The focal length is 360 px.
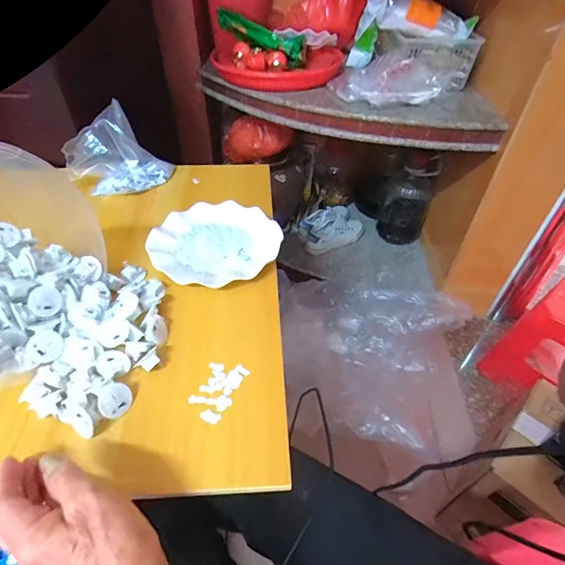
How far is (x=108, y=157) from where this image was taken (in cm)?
62.6

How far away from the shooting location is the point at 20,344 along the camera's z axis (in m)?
0.389

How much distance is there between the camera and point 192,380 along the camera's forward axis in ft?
1.296

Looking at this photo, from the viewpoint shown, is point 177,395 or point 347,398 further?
point 347,398

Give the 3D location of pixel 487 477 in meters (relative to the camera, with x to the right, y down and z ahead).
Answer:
(0.333, 0.317, 0.593)

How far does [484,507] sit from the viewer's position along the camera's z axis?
640mm

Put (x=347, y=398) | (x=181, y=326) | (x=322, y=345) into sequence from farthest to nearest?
1. (x=322, y=345)
2. (x=347, y=398)
3. (x=181, y=326)

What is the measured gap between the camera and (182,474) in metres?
0.326

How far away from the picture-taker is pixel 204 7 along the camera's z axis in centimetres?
111.3

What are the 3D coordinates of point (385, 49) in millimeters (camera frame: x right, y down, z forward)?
(288, -653, 1023)

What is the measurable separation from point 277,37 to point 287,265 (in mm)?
667

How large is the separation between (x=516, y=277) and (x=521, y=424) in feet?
2.130

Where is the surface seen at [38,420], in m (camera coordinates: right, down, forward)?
(-0.238, 0.135, 0.356)

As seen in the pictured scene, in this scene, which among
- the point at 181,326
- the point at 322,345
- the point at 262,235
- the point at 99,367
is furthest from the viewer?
the point at 322,345

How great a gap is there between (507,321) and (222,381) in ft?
3.677

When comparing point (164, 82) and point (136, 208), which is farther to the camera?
point (164, 82)

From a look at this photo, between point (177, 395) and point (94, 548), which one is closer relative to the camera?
point (94, 548)

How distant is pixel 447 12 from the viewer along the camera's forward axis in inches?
34.98

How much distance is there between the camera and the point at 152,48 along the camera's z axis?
1057mm

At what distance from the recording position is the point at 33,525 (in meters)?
0.242

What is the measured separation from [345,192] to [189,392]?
123.4 centimetres

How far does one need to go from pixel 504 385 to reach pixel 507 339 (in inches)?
5.49

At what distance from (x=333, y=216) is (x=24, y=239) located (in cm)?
101.5
